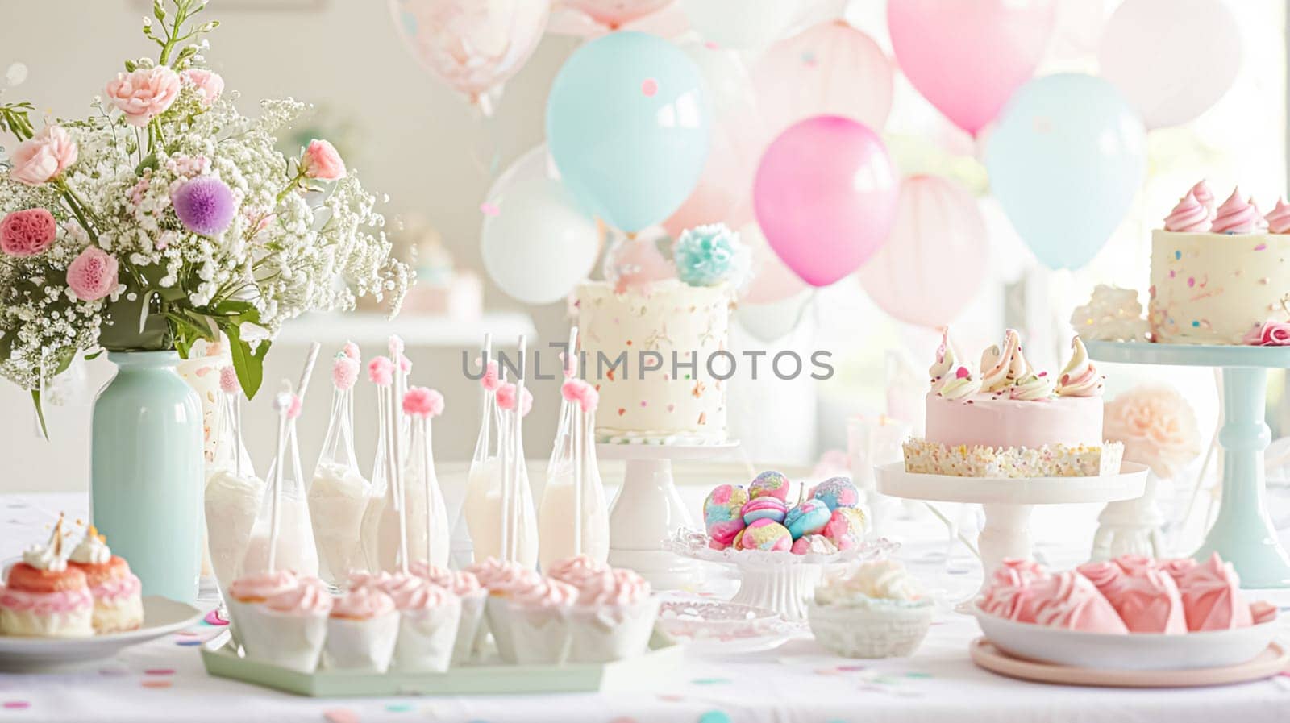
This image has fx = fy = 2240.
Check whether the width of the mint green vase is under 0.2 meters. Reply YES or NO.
YES.

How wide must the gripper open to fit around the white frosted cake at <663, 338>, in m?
Approx. 0.16 meters.

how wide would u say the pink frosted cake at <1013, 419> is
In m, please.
Approx. 0.16 meters.

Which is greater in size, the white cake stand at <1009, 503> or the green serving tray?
The green serving tray.

